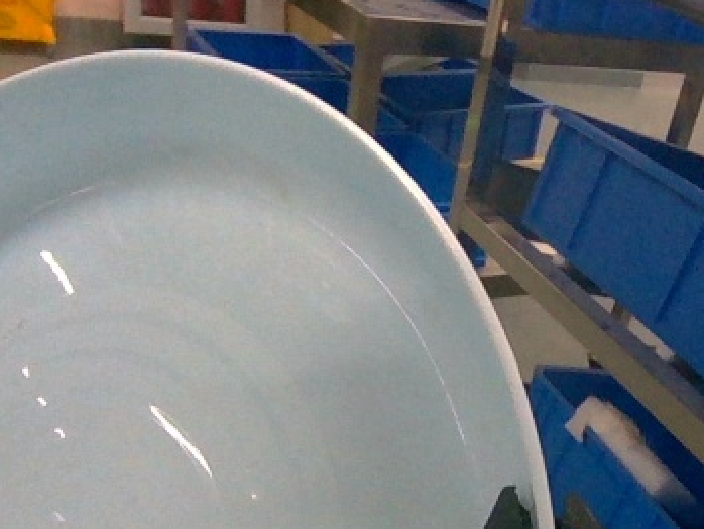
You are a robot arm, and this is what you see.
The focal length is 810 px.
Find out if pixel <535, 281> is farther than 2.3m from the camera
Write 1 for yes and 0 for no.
0
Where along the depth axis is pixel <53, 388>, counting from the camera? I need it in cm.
15cm.
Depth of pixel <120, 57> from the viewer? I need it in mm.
143mm.
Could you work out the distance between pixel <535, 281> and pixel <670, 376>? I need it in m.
0.25m.
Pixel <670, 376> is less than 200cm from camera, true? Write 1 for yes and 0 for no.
1
